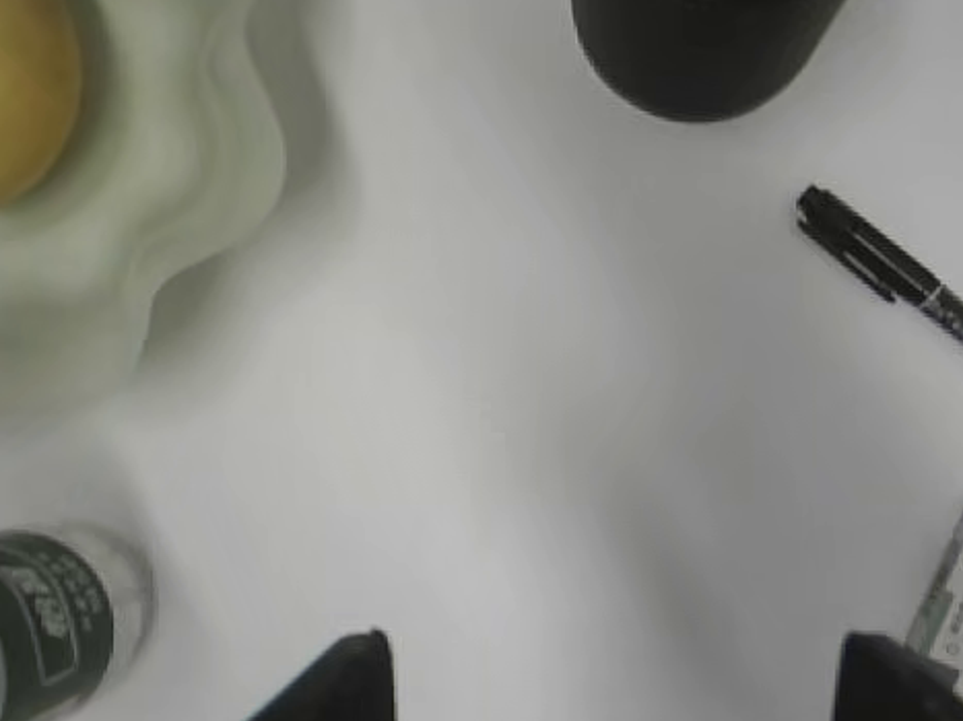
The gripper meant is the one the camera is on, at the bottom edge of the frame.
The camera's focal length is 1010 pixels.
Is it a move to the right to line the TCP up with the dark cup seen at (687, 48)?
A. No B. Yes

B

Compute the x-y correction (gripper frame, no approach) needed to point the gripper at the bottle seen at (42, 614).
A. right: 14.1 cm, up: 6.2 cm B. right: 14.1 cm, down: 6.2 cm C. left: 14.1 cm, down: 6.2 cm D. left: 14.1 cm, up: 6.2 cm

C

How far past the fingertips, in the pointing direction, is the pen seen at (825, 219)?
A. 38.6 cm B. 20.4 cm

B

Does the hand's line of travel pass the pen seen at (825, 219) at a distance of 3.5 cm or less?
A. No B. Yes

A

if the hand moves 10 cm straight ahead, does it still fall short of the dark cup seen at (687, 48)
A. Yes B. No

A

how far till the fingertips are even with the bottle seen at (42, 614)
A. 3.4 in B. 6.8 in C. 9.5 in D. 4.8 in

D

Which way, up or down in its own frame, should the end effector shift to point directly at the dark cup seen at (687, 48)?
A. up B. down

A

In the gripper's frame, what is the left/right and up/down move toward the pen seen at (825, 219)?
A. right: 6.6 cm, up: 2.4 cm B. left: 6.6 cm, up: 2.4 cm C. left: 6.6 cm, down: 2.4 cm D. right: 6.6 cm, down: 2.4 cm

A

